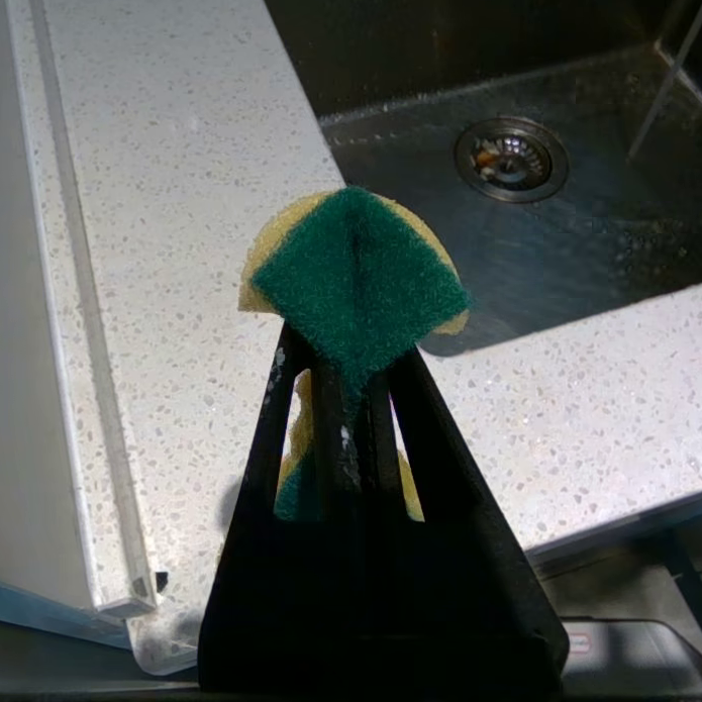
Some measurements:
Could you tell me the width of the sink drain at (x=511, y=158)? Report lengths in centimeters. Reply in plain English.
From the image, the width of the sink drain at (x=511, y=158) is estimated at 11.8 centimeters.
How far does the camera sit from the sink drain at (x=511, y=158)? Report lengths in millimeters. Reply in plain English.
The distance between the lens and the sink drain at (x=511, y=158) is 698 millimeters.
